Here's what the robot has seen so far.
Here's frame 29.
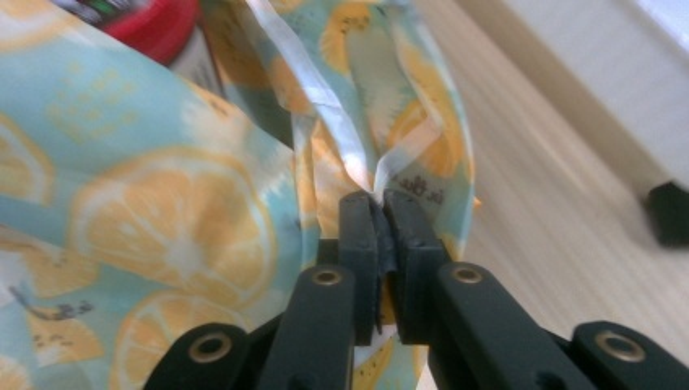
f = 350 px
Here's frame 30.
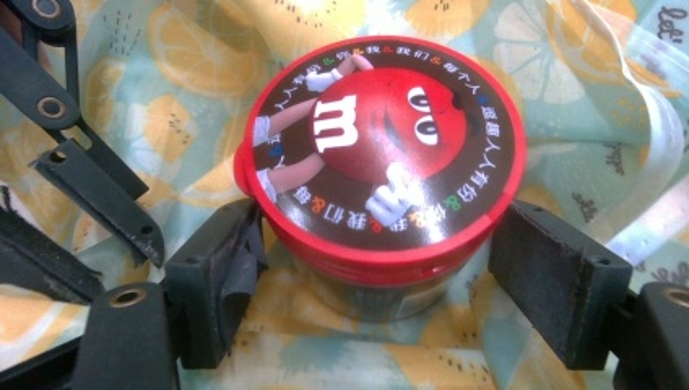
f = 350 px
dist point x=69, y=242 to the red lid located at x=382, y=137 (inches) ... 4.9
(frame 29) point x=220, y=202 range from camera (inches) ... 4.9
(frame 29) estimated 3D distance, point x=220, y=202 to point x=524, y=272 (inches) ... 5.5
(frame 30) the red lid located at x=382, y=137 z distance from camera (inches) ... 3.1
